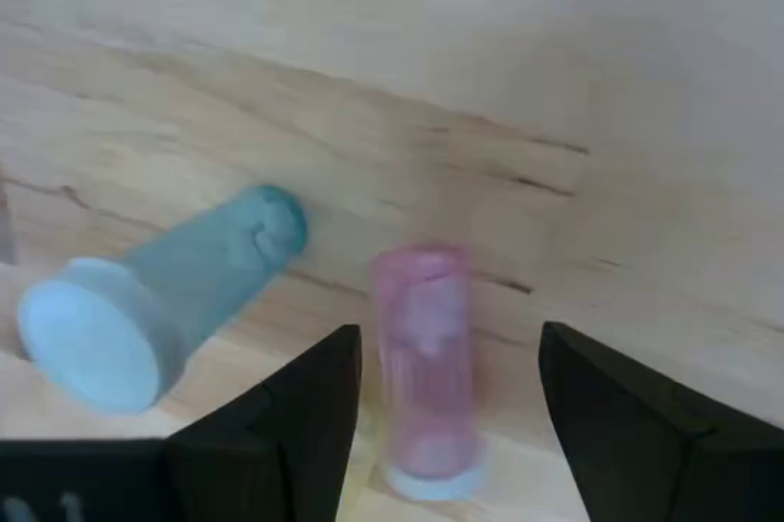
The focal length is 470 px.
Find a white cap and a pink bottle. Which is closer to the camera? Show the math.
White cap: at (100, 334), depth ≈ 6.8 cm
Pink bottle: at (433, 470), depth ≈ 13.0 cm
Depths: 6.8 < 13.0
Closer: white cap
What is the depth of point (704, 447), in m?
0.056
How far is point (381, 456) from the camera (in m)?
0.155
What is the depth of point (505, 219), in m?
0.111
